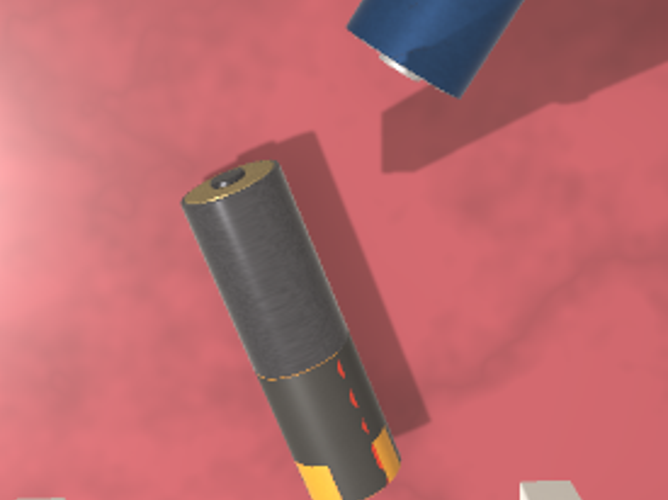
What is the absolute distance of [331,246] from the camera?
0.227 m

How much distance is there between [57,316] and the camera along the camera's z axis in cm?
22.7

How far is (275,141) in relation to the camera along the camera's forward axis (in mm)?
219

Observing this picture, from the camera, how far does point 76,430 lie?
0.235 metres

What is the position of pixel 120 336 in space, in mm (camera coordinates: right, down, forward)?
(-45, 18, 229)

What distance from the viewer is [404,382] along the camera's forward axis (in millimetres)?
238

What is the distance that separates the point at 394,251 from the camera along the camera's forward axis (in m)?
0.229

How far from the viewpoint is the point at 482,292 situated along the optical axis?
0.234m

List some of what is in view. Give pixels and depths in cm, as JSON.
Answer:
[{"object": "battery", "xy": [292, 331], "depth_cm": 21.0}]

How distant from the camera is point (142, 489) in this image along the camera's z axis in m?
0.241
